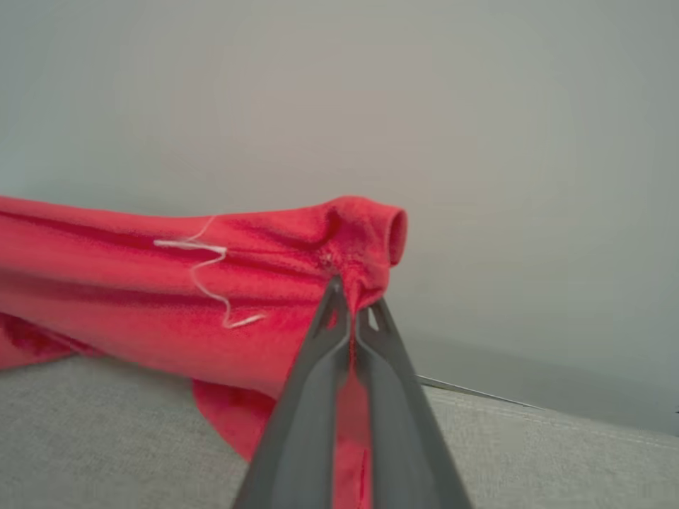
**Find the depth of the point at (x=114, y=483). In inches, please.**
~7.4 inches.

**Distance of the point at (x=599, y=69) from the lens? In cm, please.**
~21.2 centimeters.

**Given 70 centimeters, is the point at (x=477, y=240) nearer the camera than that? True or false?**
True.

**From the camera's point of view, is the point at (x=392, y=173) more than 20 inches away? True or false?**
False.

